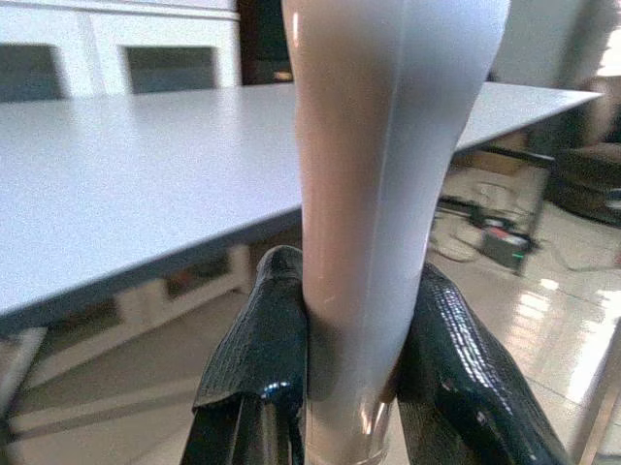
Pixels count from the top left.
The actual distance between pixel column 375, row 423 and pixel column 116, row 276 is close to 18.7 centimetres.
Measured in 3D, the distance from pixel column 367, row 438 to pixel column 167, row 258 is 18.9 centimetres.
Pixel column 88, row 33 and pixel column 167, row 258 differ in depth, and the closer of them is pixel column 167, row 258.
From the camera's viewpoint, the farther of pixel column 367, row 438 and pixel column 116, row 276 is pixel column 116, row 276.
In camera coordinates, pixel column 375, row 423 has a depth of 8.2 centimetres.
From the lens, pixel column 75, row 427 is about 79.7 centimetres away.
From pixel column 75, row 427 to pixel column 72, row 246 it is 75.5 centimetres.
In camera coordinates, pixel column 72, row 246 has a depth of 24.1 centimetres.
